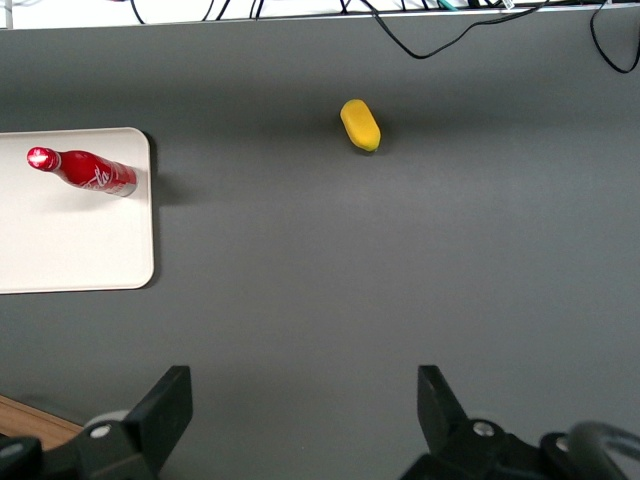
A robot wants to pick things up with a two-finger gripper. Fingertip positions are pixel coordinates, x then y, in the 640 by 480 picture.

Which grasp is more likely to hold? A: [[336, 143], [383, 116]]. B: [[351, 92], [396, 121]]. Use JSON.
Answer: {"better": "A", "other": "slips"}

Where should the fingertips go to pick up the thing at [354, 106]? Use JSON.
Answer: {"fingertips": [[336, 116], [383, 136]]}

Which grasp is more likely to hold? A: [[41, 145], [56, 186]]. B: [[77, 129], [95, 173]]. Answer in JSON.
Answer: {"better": "A", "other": "misses"}

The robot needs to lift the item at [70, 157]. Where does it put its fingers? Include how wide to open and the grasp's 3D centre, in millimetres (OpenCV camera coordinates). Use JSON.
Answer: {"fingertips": [[45, 142], [63, 185]], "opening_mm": 61, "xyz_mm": [-349, -99, 492]}

